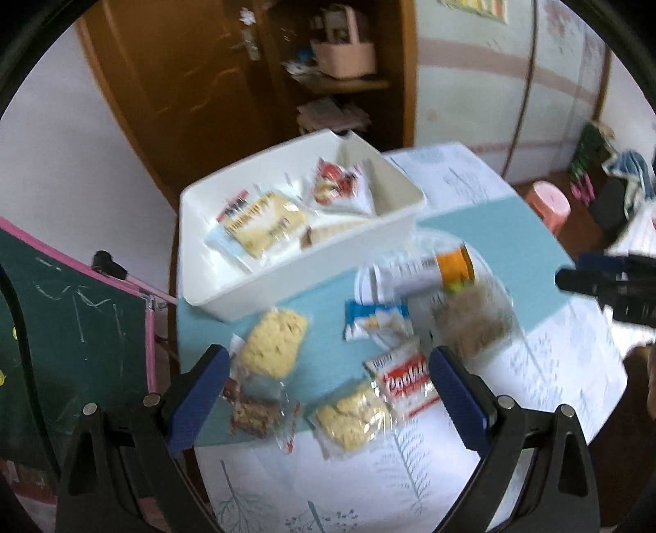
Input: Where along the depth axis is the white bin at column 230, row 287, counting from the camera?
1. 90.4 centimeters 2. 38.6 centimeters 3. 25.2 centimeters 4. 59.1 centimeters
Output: 3
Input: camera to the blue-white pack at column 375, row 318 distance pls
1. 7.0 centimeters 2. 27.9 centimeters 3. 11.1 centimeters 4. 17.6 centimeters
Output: 2
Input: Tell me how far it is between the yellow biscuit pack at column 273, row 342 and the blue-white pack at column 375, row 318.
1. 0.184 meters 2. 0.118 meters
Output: 2
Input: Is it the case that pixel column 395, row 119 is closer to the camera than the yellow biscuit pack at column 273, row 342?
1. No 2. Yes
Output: 1
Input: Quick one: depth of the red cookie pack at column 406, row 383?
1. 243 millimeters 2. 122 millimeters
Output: 1
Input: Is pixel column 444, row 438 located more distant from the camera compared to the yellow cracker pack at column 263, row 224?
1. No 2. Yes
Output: 1
